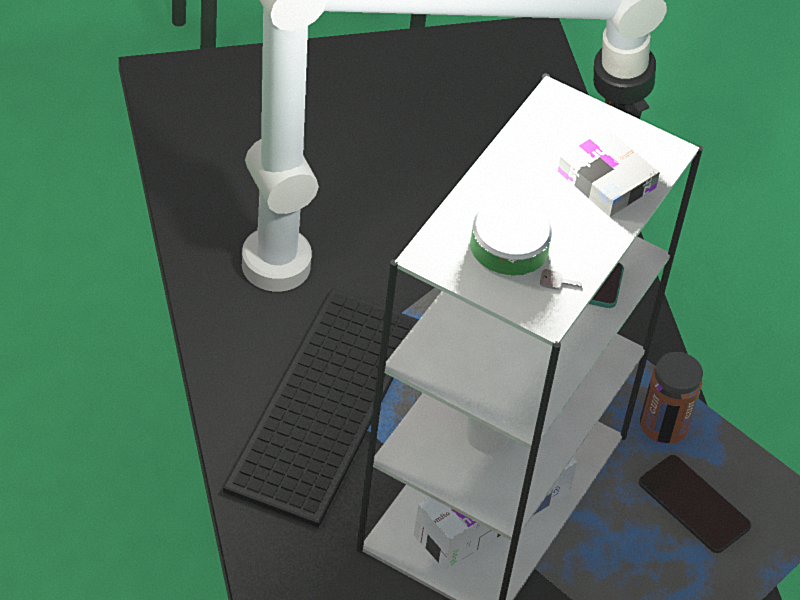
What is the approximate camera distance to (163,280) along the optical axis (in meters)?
3.081

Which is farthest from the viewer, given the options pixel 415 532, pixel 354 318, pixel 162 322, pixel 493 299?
pixel 162 322

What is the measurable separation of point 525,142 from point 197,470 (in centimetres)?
145.5

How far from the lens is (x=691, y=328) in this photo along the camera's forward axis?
13.447 feet

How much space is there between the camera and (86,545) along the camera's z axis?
3.700m

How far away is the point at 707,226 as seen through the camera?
426.1 cm

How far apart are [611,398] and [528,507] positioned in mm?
198

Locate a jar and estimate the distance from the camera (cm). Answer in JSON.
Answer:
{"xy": [671, 398], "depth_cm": 287.3}

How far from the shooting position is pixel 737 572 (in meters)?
2.834

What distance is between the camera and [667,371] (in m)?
2.874

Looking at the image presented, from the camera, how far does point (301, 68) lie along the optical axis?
9.110ft

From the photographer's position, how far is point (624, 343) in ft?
9.229

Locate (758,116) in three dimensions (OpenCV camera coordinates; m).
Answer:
(0.704, -0.360, 4.460)

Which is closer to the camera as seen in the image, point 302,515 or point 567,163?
point 567,163

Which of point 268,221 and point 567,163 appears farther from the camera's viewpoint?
point 268,221

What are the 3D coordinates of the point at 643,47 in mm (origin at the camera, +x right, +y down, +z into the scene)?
(324, -336, 3019)

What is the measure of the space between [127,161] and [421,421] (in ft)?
5.503

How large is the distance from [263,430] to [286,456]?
0.162ft

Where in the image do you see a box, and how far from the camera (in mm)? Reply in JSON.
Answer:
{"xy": [608, 172], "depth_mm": 2462}
